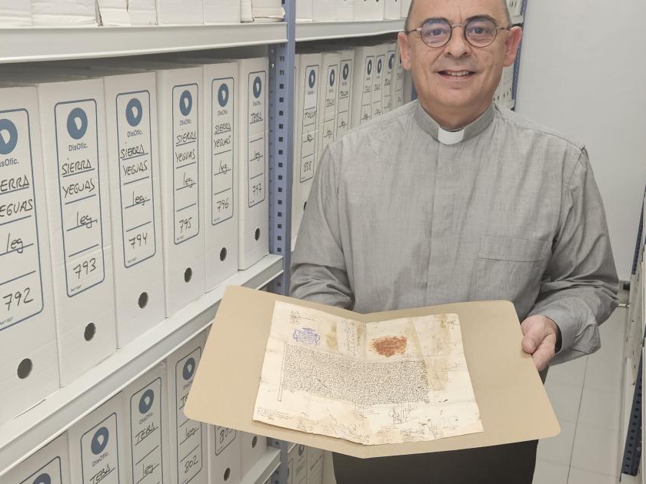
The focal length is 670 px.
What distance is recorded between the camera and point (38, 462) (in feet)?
2.88

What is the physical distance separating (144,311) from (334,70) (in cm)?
90

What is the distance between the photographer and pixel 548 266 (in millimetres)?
1530

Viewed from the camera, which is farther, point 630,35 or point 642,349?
point 630,35

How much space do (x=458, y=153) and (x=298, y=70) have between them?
401 millimetres

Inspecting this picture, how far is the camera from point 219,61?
124 cm

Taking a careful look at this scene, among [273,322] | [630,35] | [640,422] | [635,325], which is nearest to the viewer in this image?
[273,322]

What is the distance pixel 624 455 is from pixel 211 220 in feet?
6.08

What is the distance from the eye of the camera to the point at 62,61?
1.04 metres

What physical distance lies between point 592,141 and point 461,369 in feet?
10.9

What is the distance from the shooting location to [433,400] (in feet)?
3.39

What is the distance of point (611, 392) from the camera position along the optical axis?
10.3 feet

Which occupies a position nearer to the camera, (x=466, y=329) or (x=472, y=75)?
(x=466, y=329)

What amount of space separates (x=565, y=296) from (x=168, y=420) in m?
0.84

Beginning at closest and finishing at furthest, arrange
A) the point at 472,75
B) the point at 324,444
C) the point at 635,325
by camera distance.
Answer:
the point at 324,444, the point at 472,75, the point at 635,325

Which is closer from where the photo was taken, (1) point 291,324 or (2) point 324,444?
(2) point 324,444

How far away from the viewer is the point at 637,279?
11.4ft

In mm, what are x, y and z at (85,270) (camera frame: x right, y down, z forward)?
(-331, 39, 912)

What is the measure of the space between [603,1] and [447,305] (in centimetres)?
331

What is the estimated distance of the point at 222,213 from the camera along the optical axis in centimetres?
129

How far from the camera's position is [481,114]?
1424mm

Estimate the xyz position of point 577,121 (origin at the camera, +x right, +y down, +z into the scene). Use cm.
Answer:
(145, -69, 406)

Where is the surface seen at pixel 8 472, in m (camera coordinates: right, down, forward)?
(-0.40, 0.29, 0.82)
